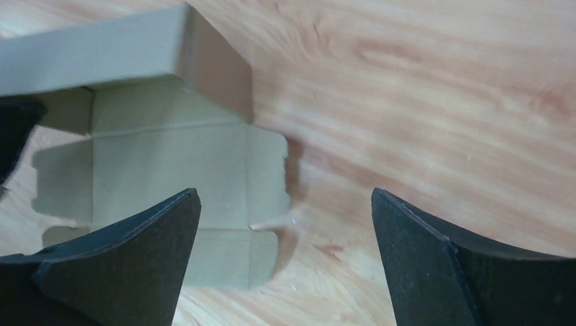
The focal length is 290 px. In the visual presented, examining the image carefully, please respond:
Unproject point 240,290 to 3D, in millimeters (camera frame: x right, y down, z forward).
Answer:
(-38, 110, 247)

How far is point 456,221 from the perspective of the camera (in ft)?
0.68

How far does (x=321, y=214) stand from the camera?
0.23 meters

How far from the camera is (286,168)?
24.3 cm

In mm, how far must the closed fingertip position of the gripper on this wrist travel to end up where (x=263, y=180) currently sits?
99

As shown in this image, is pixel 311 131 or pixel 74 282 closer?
pixel 74 282

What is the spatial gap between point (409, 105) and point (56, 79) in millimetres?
242

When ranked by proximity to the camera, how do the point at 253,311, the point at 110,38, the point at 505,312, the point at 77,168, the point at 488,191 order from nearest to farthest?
the point at 505,312 → the point at 110,38 → the point at 488,191 → the point at 253,311 → the point at 77,168

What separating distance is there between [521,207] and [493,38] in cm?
12.1

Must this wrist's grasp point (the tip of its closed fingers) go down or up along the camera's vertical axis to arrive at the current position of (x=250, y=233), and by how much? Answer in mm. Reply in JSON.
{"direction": "down", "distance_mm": 43}

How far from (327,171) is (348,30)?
116mm

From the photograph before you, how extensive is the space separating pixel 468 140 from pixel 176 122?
24.4cm

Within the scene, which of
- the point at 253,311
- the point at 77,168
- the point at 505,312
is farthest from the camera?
the point at 77,168

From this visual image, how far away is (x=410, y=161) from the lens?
0.22 meters

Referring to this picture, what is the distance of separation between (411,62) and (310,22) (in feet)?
0.29

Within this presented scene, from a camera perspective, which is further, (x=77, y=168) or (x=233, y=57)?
(x=77, y=168)

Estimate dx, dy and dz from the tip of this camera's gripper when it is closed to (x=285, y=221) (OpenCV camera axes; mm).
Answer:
(6, 31, 91)

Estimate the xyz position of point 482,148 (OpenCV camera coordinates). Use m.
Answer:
(0.141, -0.009, 0.206)

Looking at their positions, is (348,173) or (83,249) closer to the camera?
(83,249)

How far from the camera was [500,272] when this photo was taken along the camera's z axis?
59mm

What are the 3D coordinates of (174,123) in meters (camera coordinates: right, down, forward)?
(-0.104, -0.036, 0.274)

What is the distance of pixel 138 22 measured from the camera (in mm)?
173

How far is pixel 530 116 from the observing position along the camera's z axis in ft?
0.65

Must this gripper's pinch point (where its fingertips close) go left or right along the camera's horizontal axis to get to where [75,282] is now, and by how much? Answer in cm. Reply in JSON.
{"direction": "left", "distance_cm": 4.0}

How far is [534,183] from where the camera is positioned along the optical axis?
0.20 meters

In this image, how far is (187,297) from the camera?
260 mm

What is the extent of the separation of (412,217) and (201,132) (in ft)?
0.69
